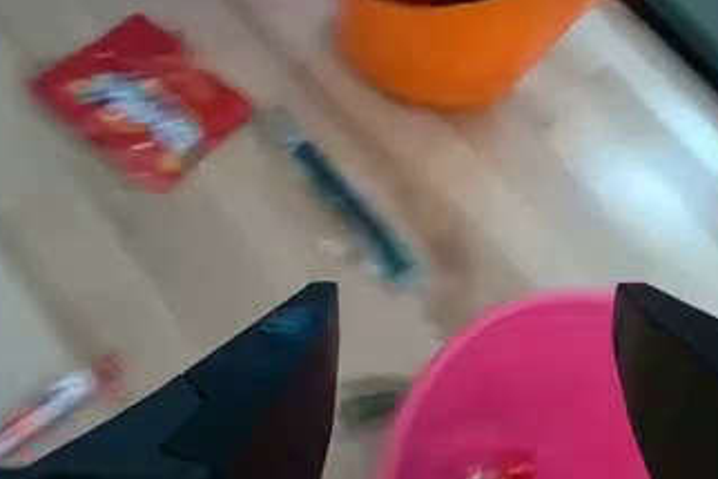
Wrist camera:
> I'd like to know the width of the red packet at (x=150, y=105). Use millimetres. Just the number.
84
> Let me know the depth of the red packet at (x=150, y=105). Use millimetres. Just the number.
353
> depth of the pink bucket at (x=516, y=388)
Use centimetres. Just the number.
27.5
